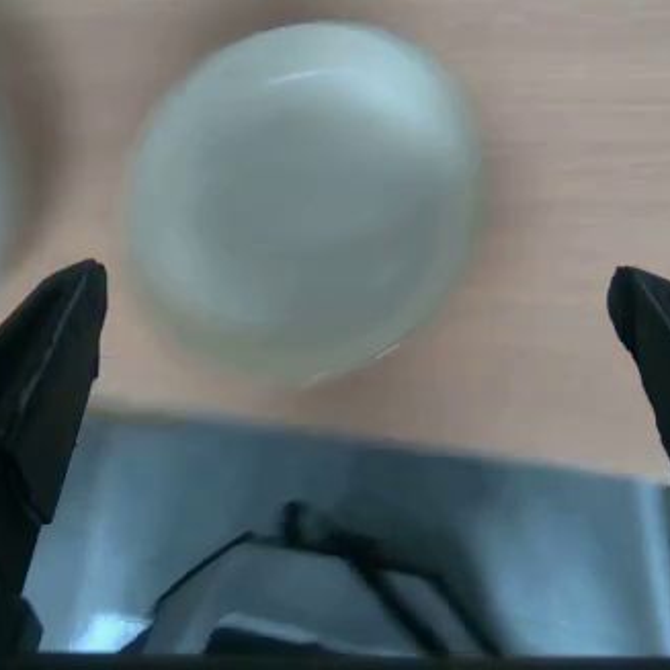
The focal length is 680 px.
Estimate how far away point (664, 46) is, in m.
0.267
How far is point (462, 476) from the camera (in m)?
0.238
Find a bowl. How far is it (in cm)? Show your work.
Position in the image: (306, 212)
Endpoints: (130, 203), (482, 203)
Span in the image = 482 - 130 = 352 px
True span ≈ 15.8 cm
Distance from the camera = focal length × true span / span in the image = 680 × 15.8 / 352 = 30.5 cm
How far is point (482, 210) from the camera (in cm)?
26.6
